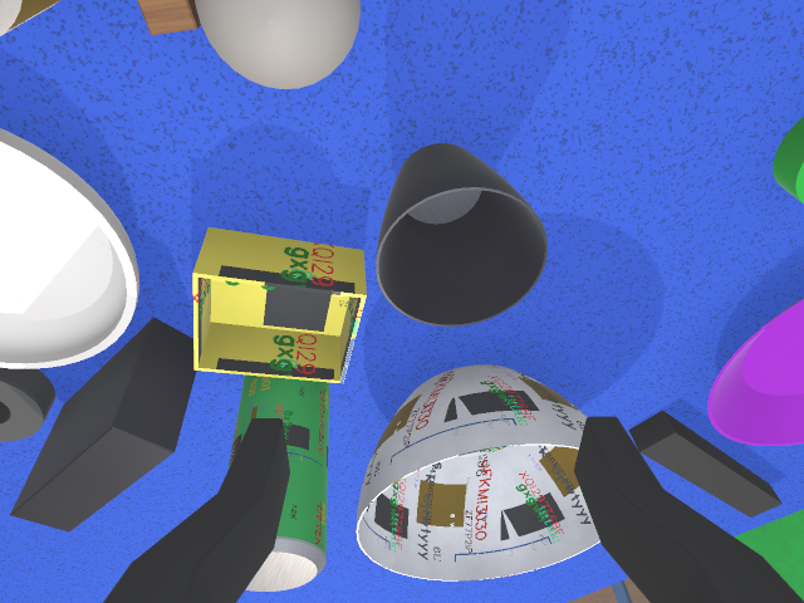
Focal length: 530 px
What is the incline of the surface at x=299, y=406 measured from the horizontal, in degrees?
90
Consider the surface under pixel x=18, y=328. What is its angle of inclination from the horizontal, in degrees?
36
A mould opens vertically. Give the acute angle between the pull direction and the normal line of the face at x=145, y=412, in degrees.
90
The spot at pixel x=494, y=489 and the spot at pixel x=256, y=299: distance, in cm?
25.0
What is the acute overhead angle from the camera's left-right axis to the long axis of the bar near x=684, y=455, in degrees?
41
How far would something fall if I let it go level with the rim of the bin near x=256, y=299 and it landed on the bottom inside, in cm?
3.7
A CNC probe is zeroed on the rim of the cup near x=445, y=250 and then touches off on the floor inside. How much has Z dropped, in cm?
6.4
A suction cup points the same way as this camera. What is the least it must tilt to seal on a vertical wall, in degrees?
48
